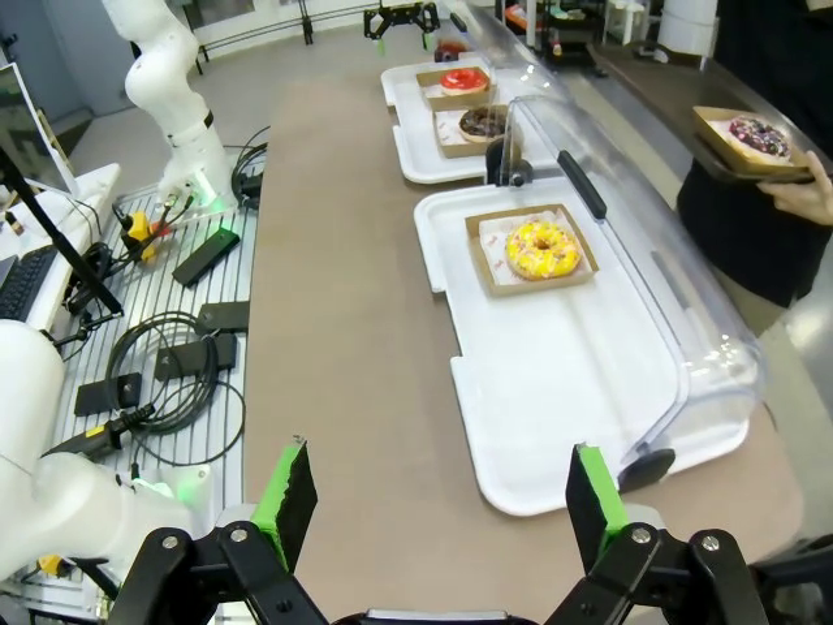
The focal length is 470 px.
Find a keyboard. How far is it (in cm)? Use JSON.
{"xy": [24, 272], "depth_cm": 83.8}
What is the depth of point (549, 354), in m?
0.517
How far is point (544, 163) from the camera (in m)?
0.682
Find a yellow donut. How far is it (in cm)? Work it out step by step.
Position in the image: (542, 253)
Edges: (506, 250), (579, 250)
Span in the image = 579 - 506 = 73 px
Real span ≈ 9.3 cm
Distance = focal length * real span / span in the image = 470 * 9.3 / 73 = 59.9 cm
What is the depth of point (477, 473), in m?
0.430
